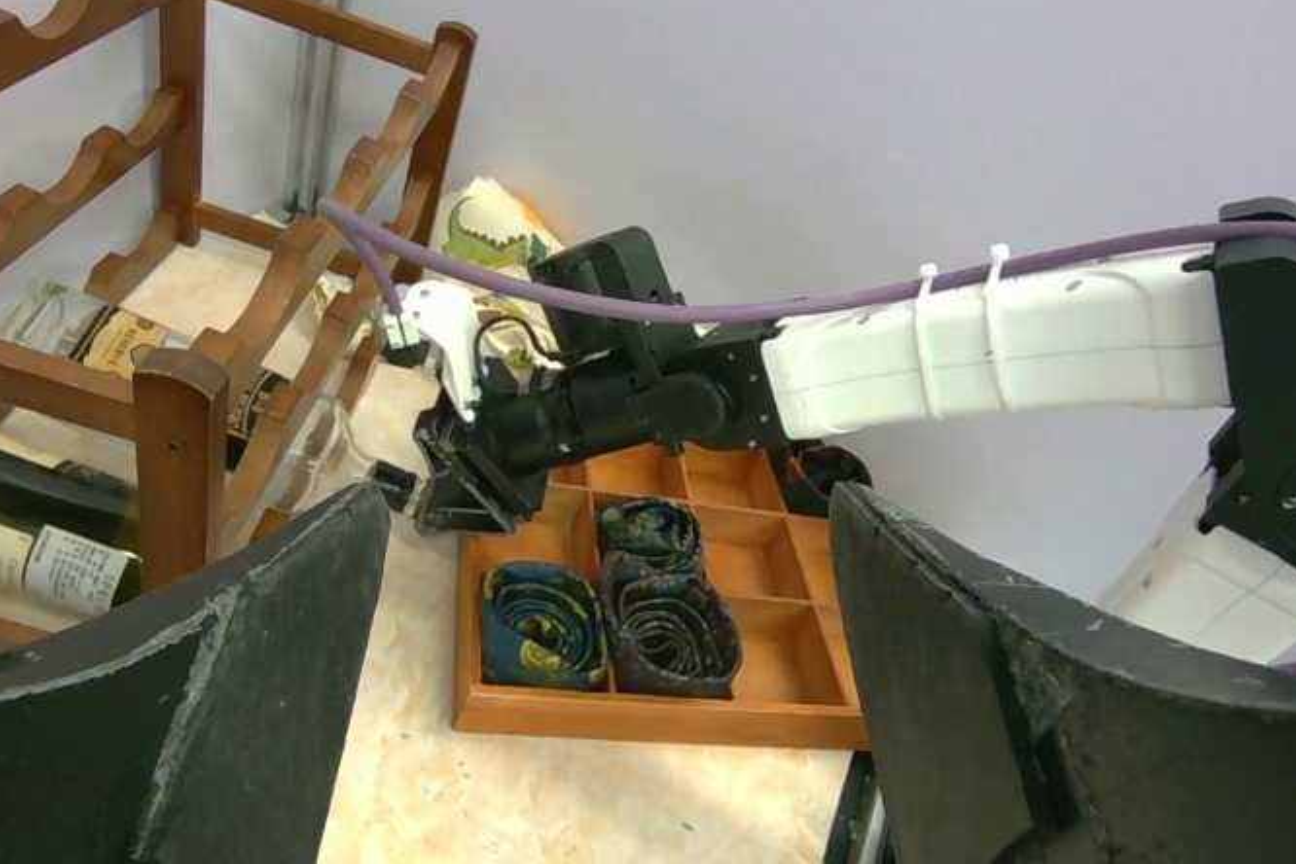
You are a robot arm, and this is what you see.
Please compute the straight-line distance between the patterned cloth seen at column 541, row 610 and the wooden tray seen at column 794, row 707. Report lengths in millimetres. 177 mm
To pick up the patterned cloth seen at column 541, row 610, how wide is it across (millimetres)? 79 mm
